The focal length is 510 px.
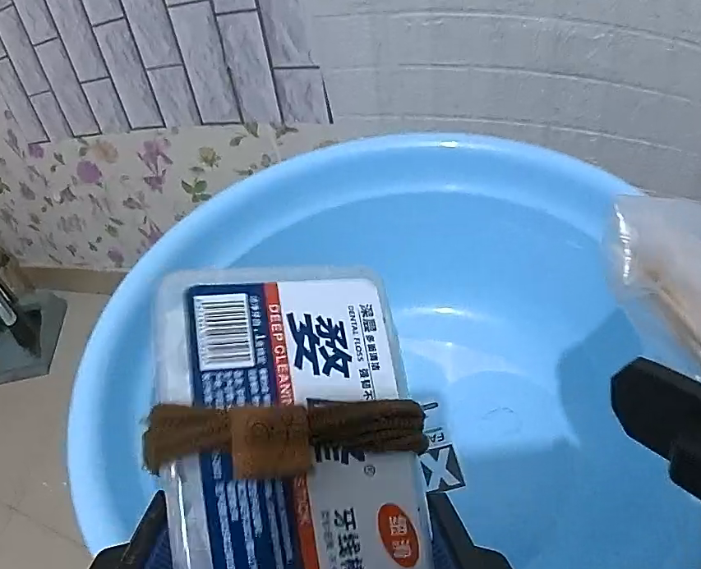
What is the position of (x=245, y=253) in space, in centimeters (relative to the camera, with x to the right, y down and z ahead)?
(-4.6, -1.4, 22.1)

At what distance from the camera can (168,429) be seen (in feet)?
0.277

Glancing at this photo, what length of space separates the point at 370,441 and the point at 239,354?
0.031m

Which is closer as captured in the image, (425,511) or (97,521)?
(425,511)

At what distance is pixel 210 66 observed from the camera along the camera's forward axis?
519mm

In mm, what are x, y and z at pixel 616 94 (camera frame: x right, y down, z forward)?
(286, -215, 465)

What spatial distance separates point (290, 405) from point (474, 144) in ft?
0.553

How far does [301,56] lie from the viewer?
49.9 cm

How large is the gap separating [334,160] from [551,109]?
0.374 metres

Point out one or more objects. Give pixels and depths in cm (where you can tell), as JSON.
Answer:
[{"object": "clear dental floss box", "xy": [343, 520]}, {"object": "light blue basin", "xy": [500, 250], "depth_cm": 22.2}]

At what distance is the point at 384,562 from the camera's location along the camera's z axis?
3.39 inches

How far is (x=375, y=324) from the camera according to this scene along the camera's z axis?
0.351 ft

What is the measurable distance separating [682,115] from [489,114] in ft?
0.749

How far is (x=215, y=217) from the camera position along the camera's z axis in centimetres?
21.6

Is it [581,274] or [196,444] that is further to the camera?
[581,274]

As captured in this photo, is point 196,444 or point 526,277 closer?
point 196,444

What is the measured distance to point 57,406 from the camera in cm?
97.2

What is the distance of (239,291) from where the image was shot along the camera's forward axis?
103 mm
